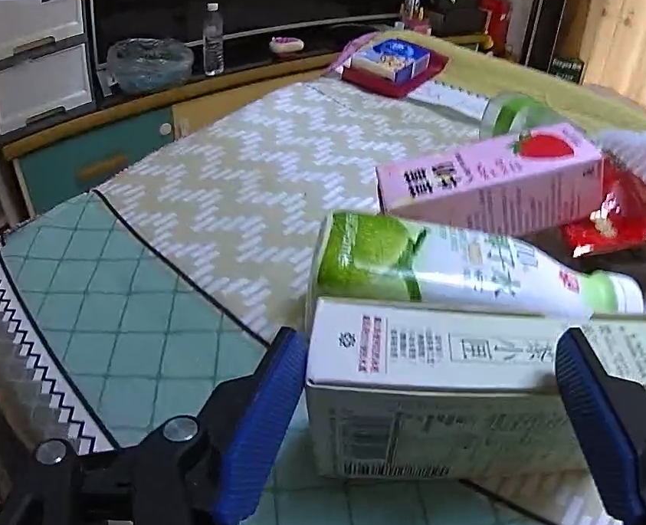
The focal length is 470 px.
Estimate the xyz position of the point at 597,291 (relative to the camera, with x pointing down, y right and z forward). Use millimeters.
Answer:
(15, 122, 187)

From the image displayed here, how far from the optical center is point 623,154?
0.248 m

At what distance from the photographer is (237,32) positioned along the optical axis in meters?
1.609

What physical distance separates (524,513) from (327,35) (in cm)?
184.7

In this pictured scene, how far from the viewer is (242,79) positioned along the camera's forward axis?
4.723 ft

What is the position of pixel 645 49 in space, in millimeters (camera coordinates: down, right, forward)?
(-1247, 1835, 2069)

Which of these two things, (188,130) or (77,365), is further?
(188,130)

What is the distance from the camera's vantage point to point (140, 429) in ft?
0.605

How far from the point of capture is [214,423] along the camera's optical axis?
86mm

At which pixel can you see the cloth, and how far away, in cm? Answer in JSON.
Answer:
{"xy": [167, 270], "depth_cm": 25.5}

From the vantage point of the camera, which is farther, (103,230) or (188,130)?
(188,130)

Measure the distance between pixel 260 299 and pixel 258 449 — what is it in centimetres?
15.4

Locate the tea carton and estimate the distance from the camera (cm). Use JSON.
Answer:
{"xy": [457, 393], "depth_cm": 11.9}

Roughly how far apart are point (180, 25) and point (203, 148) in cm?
138.9

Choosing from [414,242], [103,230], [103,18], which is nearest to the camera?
[414,242]

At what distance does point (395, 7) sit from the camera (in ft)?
6.381

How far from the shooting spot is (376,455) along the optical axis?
14.9cm

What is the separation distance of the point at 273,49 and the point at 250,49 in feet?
0.331

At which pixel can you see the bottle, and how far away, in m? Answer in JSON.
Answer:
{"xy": [457, 266], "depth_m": 0.184}

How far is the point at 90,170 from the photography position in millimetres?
1307
